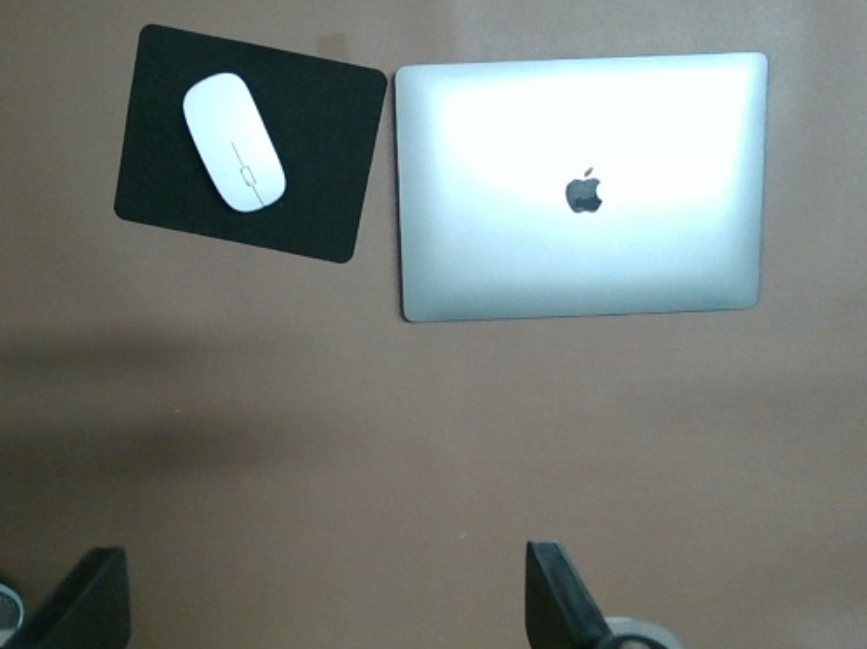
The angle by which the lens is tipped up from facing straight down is 11°.
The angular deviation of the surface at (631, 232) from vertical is 89°.
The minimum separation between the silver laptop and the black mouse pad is 1 cm.
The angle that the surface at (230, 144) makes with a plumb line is 85°.
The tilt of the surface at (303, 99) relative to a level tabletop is 0°.
